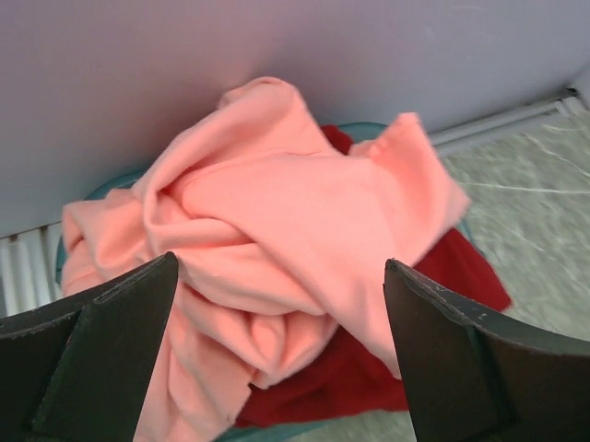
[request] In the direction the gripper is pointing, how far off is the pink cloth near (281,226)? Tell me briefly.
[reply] 1.9 inches from the fingertips.
